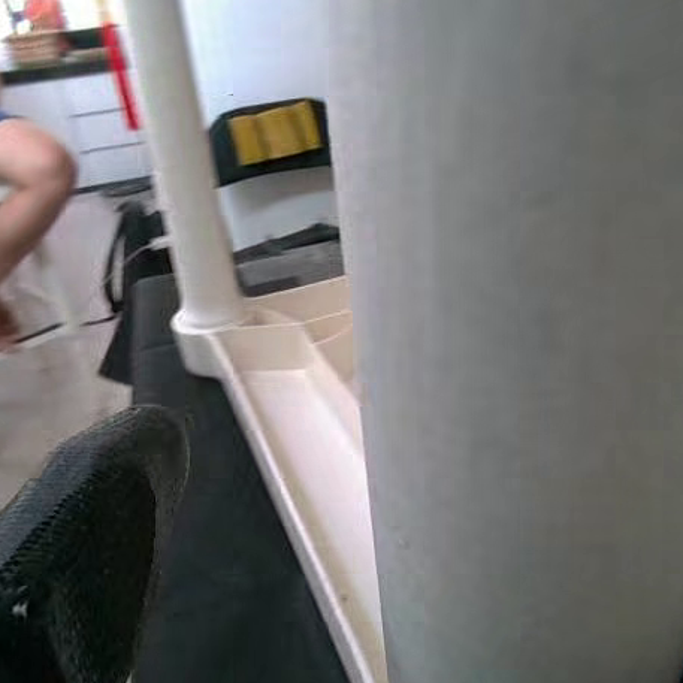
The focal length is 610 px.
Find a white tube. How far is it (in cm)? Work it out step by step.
Pixel: (177, 141)
Edges: (156, 167), (211, 158)
Size in pixels = sqrt((211 - 156)**2 + (167 - 158)**2) = 56 px
True size ~ 3.2 cm
Depth = focal length * true size / size in pixels = 610 * 3.2 / 56 = 34.9 cm
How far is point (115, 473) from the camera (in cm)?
7.2
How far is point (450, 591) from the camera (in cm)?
5.8
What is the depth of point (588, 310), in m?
0.042
